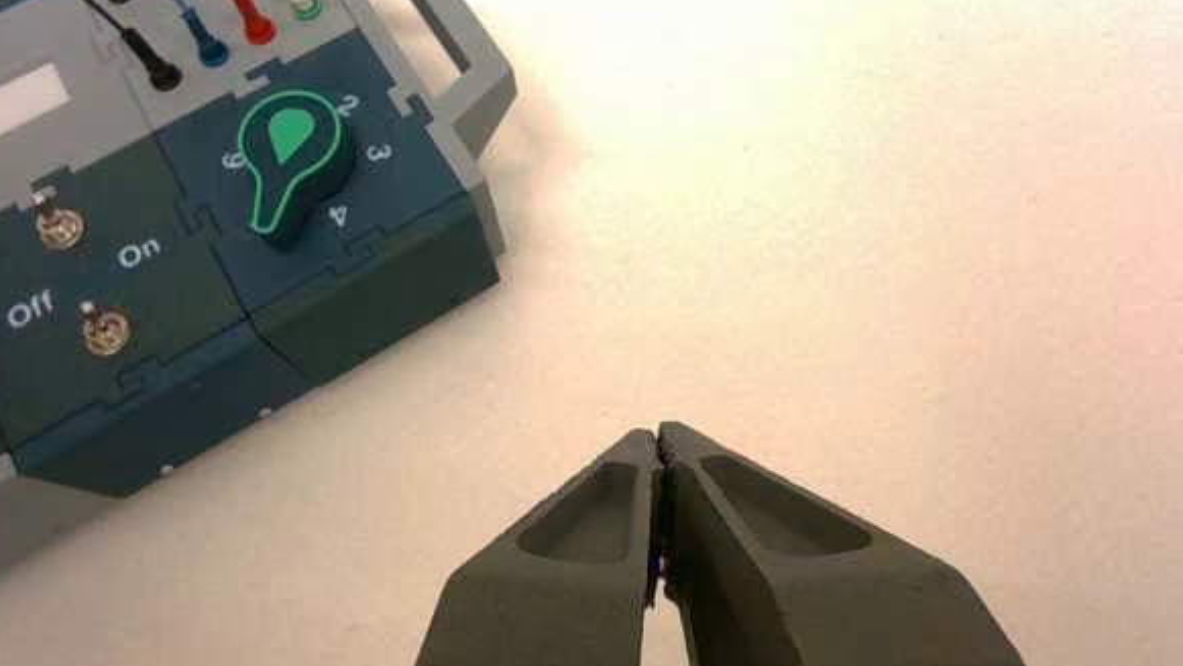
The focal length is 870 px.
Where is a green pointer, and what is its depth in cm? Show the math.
Pixel: (292, 137)
Opposite edges: (288, 90), (305, 219)
Apparent size = √((305 - 288)² + (219 - 90)²) = 130 px
True size ≈ 5.4 cm
Distance from the camera = focal length · true size / apparent size = 870 · 5.4 / 130 = 36.1 cm
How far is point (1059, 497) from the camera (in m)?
0.397
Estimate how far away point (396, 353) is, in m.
0.424
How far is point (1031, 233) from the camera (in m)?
0.444
